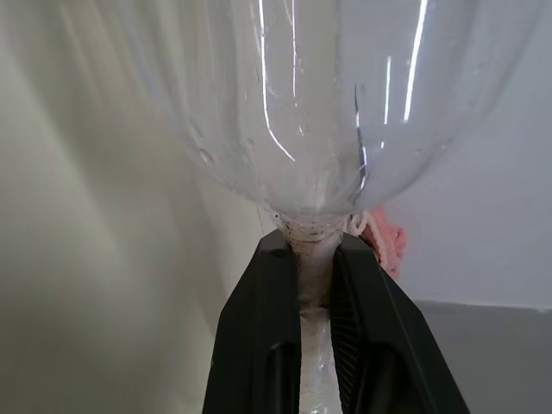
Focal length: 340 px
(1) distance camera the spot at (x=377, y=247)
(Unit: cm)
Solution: 44.5 centimeters
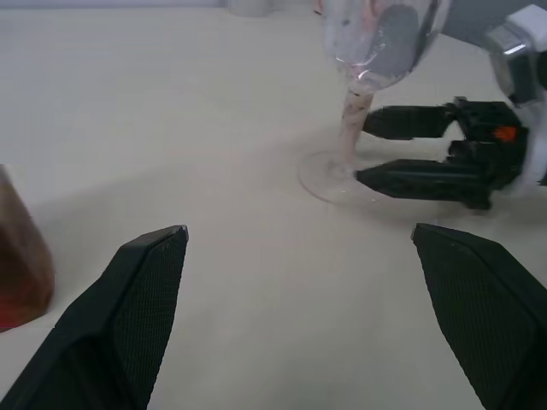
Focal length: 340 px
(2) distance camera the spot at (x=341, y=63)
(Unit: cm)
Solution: 19.1 centimeters
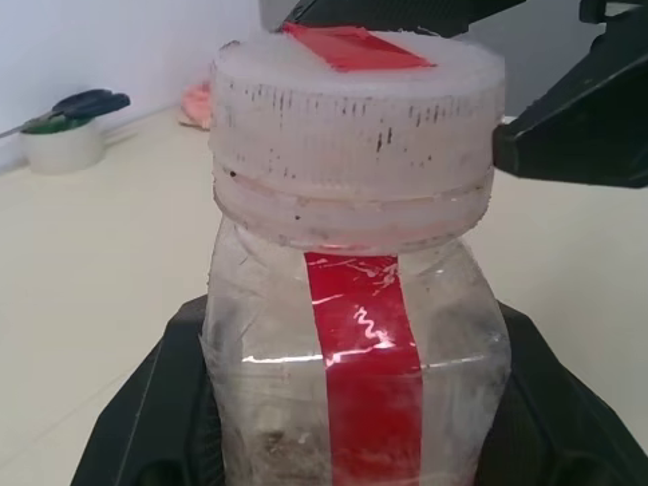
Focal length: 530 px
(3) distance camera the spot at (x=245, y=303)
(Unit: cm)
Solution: 6.5 centimeters
